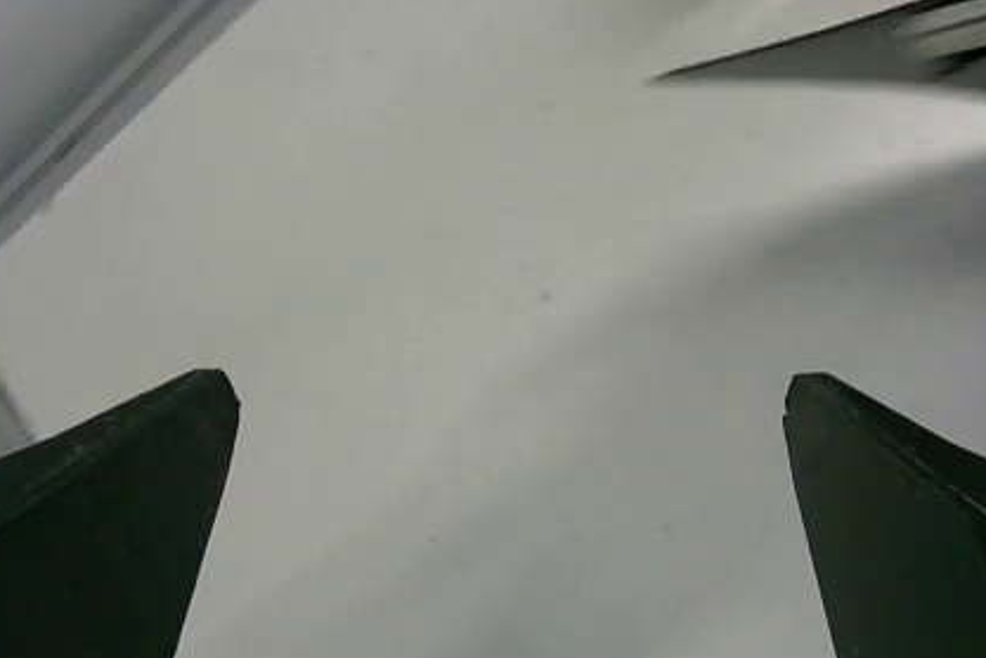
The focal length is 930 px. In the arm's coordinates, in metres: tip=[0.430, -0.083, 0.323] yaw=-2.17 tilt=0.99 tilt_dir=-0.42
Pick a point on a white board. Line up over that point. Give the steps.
White board: at (514, 289)
Going straight down, the gripper lands at: (706, 375)
Gap right in the image ≈ -0.097 m
Gap up in the image ≈ 0.045 m
Image right, in the arm's axes = (cos(yaw), sin(yaw)) = (cos(-2.17), sin(-2.17)) = (-0.564, -0.826)
Image up, in the arm's axes = (-sin(yaw), cos(yaw)) = (0.826, -0.564)
Move = gap right · image right + gap up · image up = -0.097 · (-0.564, -0.826) + 0.045 · (0.826, -0.564) = (0.092, 0.055) m
New position = tip + move = (0.430, -0.083) + (0.092, 0.055) = (0.522, -0.028) m
Length of the move = √(0.092² + 0.055²) = 0.107 m
Lined up before moving (within 0.02 m)? 0.107 ≥ 0.02, so no
